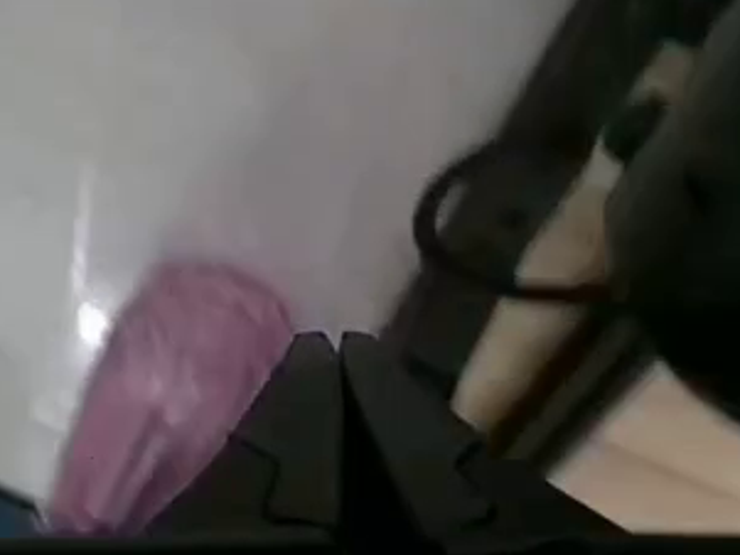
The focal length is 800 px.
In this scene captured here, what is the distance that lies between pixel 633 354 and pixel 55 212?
0.200m

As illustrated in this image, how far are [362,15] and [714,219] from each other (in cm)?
13.3

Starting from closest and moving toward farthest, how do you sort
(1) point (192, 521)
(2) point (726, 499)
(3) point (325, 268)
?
(1) point (192, 521)
(3) point (325, 268)
(2) point (726, 499)

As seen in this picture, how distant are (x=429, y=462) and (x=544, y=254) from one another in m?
0.180

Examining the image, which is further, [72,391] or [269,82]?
[72,391]

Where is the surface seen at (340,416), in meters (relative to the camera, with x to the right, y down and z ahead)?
(-0.003, 0.014, 0.081)

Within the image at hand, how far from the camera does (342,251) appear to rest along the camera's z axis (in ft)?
0.823

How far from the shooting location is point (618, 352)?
27.8cm

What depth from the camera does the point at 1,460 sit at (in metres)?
0.354

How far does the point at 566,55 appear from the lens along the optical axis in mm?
204

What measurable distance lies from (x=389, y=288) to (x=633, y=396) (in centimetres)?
9.7

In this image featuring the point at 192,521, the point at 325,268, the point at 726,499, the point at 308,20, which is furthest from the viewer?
the point at 726,499

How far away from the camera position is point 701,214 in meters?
0.094

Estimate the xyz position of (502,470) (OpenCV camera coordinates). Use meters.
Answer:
(0.011, 0.016, 0.070)

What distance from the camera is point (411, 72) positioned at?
212mm

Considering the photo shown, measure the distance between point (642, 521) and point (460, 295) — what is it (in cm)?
13.7

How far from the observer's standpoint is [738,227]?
9.0 cm

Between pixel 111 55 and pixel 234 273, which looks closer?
pixel 111 55

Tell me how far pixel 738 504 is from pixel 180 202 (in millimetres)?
227

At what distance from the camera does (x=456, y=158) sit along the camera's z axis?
0.225 meters

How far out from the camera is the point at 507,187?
0.227 metres

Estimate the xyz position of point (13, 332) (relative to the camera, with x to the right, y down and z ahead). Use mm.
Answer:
(-142, 22, 301)

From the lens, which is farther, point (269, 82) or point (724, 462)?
point (724, 462)
